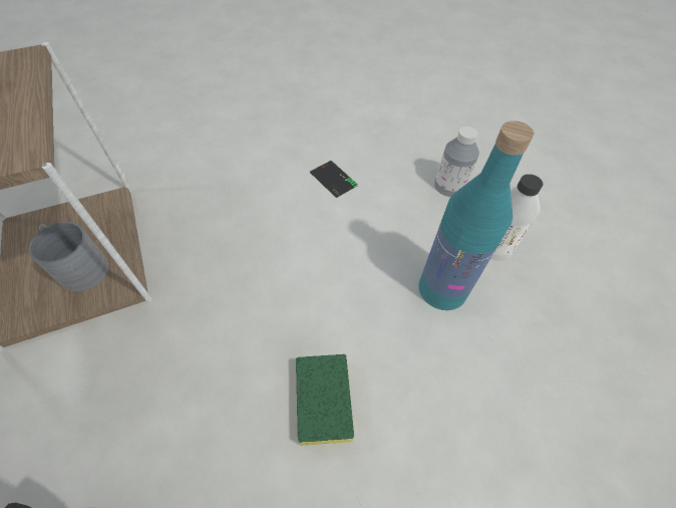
Relative to the camera, the sponge at x=323, y=400 sits at a depth of 50.4 cm.
The depth of the card at x=333, y=179 is 76.5 cm.
Of the mug at x=74, y=266 and the bottle at x=473, y=223, the lower depth value goes to the bottle.
